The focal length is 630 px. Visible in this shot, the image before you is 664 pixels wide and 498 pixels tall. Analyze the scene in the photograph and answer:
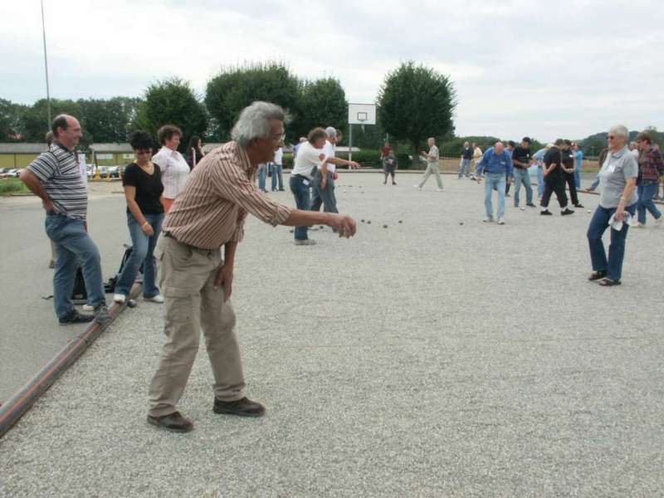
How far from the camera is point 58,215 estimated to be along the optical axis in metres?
5.84

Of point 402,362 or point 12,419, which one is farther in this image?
point 402,362

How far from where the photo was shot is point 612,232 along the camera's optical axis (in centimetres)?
787

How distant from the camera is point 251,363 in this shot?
4.97 metres

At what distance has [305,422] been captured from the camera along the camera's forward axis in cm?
388

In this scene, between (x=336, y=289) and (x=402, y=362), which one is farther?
(x=336, y=289)

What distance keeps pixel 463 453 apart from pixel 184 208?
2086 mm

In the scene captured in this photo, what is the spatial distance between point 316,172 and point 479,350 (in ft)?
23.8

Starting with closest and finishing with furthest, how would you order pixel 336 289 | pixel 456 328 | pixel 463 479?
pixel 463 479 → pixel 456 328 → pixel 336 289

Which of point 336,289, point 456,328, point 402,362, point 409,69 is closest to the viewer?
point 402,362

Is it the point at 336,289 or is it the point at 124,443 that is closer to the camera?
the point at 124,443

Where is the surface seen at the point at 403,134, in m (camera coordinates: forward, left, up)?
(53.50, -6.08, 9.67)

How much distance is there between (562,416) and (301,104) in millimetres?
56874

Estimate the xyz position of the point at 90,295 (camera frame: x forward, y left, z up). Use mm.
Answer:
(6027, 2309, -448)

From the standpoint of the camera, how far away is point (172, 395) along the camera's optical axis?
3.77 meters

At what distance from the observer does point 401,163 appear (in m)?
50.4

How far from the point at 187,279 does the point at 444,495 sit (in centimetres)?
183

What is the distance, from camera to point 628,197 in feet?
25.1

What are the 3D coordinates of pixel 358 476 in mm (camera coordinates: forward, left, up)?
(3234, -134, -1163)

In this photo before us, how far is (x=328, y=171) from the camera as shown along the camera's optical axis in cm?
1204

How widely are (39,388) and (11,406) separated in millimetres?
348

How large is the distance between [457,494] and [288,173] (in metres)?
38.8

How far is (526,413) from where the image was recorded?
13.1 ft
